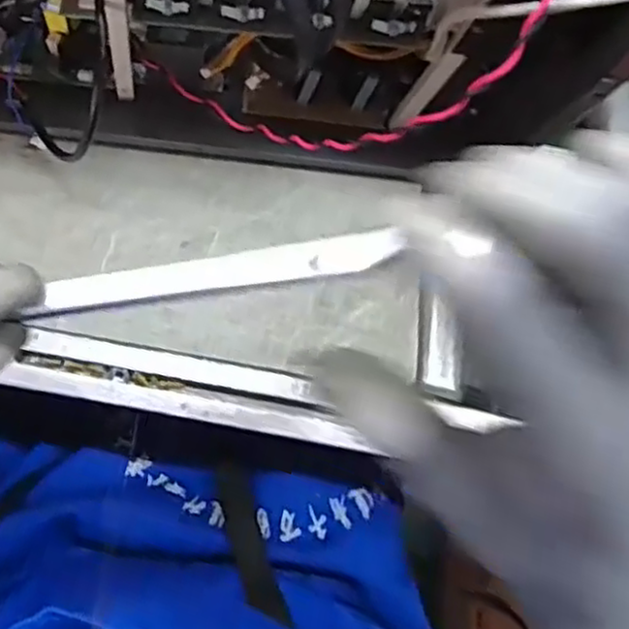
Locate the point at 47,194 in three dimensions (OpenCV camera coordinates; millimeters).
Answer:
(-202, -90, 484)

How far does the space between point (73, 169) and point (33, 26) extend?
12.2 cm

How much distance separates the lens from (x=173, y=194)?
1.668ft

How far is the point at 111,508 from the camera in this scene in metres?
0.54

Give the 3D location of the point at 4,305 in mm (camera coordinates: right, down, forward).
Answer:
(-123, -3, 258)

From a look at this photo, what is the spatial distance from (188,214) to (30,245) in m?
0.12

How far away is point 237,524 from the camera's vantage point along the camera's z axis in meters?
0.54

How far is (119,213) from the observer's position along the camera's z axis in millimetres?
496

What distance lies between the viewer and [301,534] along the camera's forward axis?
562mm

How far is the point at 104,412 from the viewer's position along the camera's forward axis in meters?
0.58

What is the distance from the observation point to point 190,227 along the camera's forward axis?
505mm

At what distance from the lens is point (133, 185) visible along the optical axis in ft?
1.65

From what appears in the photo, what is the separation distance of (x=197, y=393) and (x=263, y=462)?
0.333 feet

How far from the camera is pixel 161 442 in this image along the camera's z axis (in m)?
0.60

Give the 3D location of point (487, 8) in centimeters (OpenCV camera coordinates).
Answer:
(9.6, -17.4, 37.9)

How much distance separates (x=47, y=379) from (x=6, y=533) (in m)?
0.12
